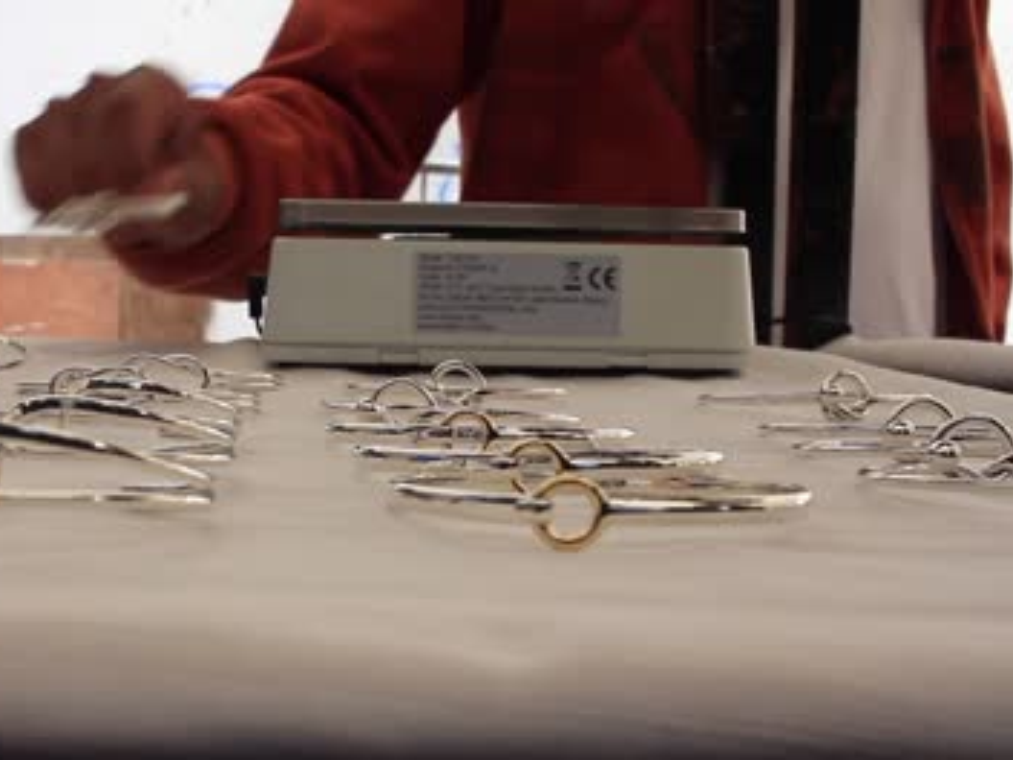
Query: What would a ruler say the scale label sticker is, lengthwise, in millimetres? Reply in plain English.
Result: Roughly 81 millimetres at its longest.
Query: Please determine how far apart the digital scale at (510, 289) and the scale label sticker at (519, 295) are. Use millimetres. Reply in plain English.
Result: The distance is about 4 millimetres.
